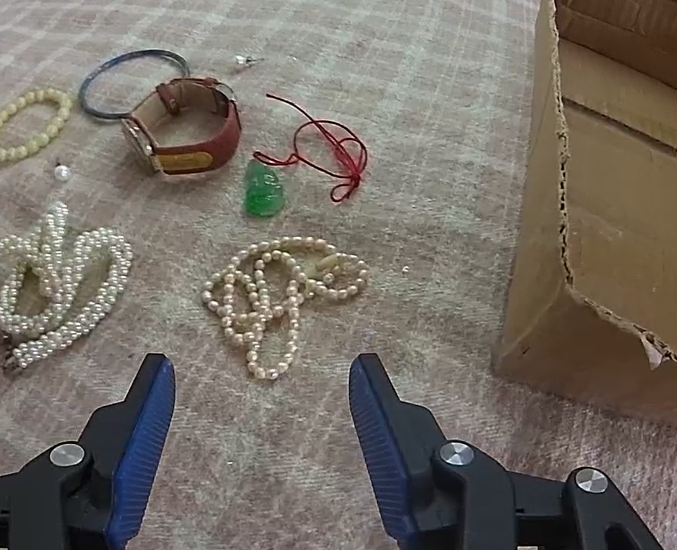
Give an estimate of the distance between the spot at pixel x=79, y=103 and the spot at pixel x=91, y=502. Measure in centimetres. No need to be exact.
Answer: 25
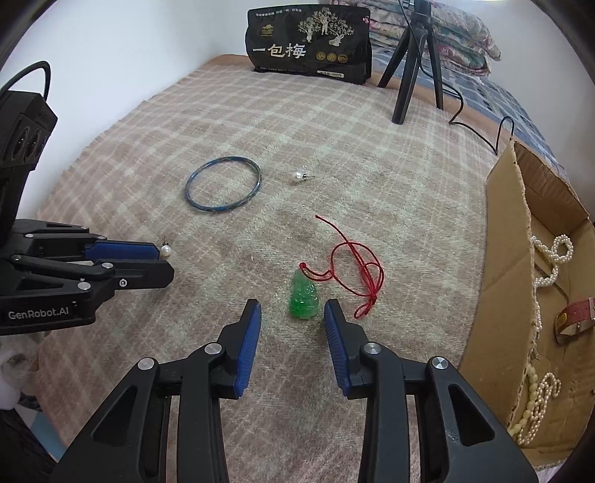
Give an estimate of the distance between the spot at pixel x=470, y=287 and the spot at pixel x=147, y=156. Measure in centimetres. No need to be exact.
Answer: 35
